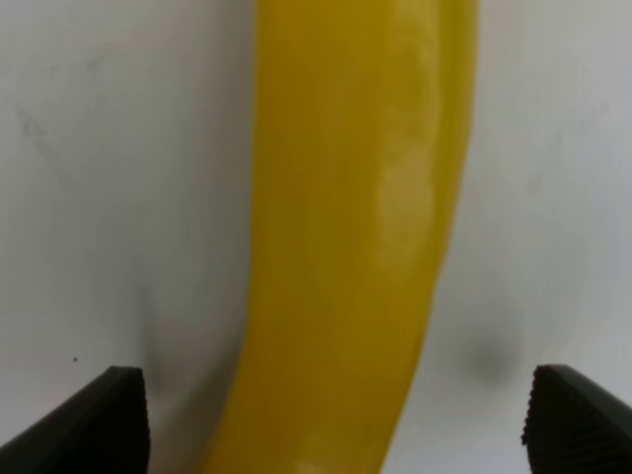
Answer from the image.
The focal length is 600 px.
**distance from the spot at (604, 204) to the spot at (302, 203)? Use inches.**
Estimated: 2.5 inches.

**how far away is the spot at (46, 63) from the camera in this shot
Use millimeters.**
The camera is 106 millimeters from the spot at (46, 63).

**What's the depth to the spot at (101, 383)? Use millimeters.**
Around 105 millimeters.

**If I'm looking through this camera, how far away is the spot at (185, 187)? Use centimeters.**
The depth is 11.4 centimeters.

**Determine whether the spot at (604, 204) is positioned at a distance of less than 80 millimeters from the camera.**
no

